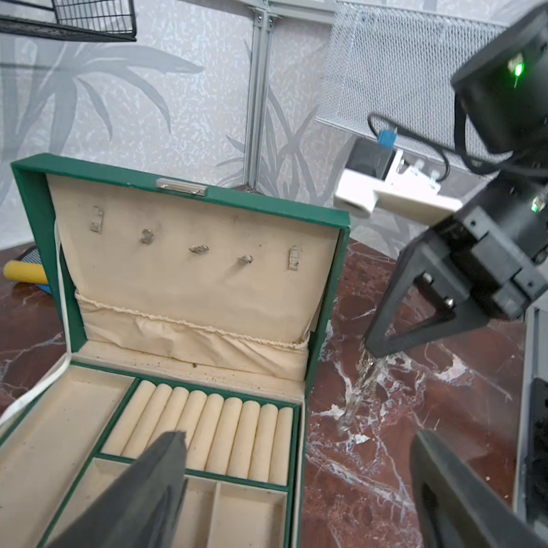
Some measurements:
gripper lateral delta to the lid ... 3.4 in left
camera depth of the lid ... 11.3 in
